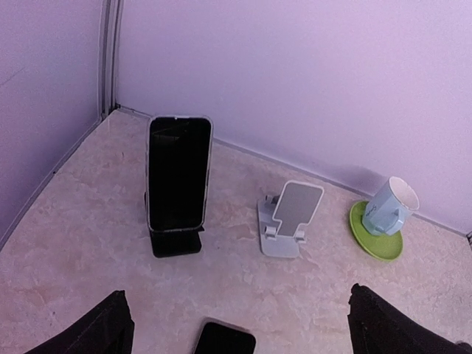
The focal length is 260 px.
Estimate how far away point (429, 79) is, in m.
0.381
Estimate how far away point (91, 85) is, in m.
0.459
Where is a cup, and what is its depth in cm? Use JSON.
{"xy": [395, 202], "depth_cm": 40.8}
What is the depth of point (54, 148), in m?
0.401
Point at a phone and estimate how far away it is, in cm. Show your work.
Position in the image: (179, 147)
Endpoints: (146, 173), (208, 175)
Size in the image = √((208 - 146)² + (175 - 173)²) = 62 px
Actual size ≈ 7.4 cm
Depth = focal length · actual size / size in the image = 260 · 7.4 / 62 = 31.0 cm
